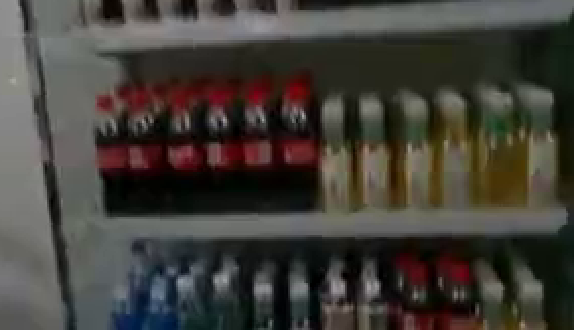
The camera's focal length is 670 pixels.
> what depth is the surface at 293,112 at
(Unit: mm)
I'd say 1263 millimetres.
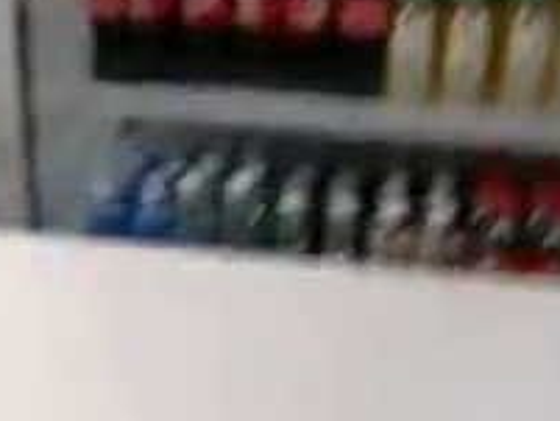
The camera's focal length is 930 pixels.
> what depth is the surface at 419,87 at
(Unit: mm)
I'd say 1300 millimetres.
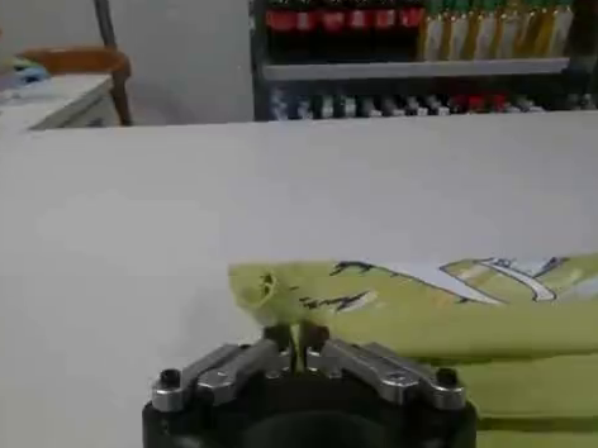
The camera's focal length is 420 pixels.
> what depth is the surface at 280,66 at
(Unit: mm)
I'd say 1229 millimetres.
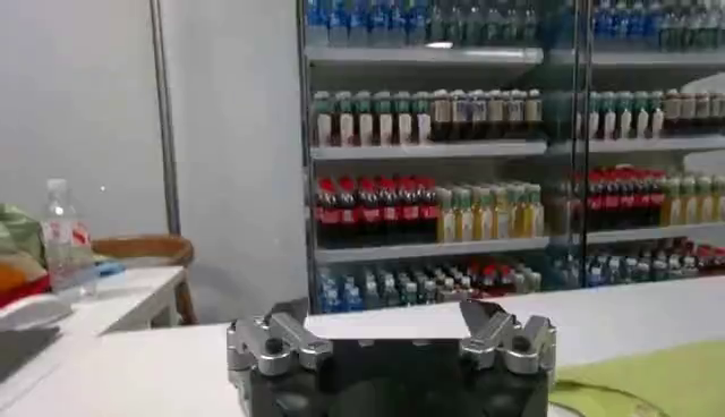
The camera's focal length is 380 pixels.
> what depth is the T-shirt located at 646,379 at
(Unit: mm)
I'd say 389 millimetres.
